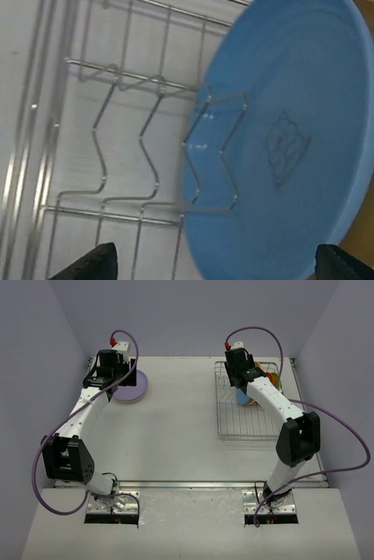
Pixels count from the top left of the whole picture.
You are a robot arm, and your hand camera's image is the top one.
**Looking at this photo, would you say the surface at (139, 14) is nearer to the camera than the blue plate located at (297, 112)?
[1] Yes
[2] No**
[2]

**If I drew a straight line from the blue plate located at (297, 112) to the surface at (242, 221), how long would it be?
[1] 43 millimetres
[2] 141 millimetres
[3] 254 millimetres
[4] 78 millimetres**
[4]

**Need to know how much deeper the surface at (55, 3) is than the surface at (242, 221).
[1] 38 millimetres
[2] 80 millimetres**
[2]

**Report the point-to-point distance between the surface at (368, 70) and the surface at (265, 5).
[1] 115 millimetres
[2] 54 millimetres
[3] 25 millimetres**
[1]

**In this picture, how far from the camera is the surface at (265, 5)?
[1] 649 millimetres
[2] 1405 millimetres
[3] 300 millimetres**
[3]

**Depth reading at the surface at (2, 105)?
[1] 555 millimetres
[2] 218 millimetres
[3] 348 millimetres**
[3]

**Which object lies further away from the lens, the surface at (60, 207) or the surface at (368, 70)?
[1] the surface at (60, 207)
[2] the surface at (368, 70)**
[1]

